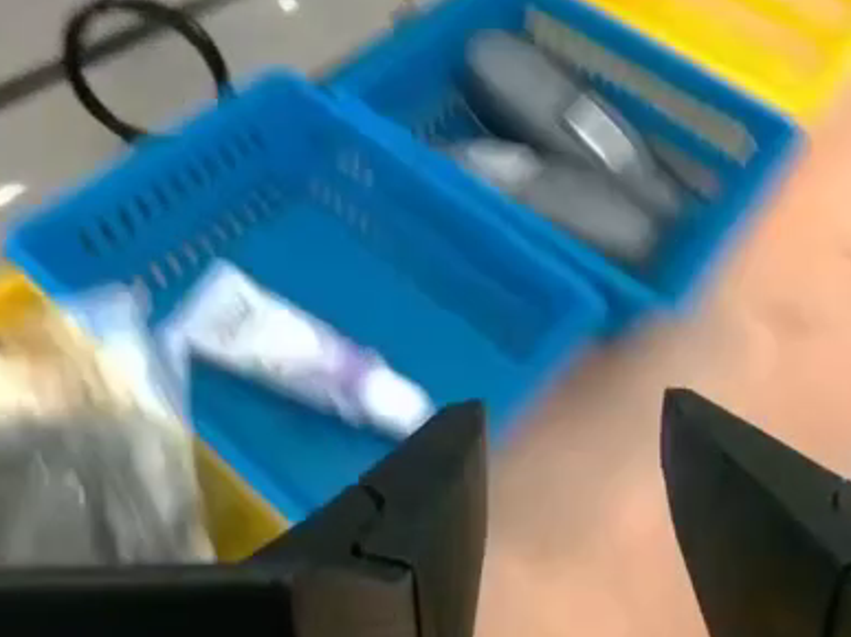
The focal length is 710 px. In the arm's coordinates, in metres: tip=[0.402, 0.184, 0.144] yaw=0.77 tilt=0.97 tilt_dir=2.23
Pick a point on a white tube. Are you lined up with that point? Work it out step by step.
White tube: pixel (291, 348)
Where the gripper would land if lowered straight down: (472, 607)
Offset right in the image ≈ -0.066 m
Offset up in the image ≈ 0.077 m
Image right, in the arm's axes = (cos(yaw), sin(yaw)) = (cos(0.77), sin(0.77)) = (0.718, 0.696)
Image up, in the arm's axes = (-sin(yaw), cos(yaw)) = (-0.696, 0.718)
Move = offset right × image right + offset up × image up = -0.066 × (0.718, 0.696) + 0.077 × (-0.696, 0.718) = (-0.101, 0.009) m
Target = tip + move = (0.402, 0.184) + (-0.101, 0.009) = (0.301, 0.193) m
Distance to move = √((-0.101)² + 0.009²) = 0.101 m
Lined up (within 0.02 m)? 0.101 ≥ 0.02, so no
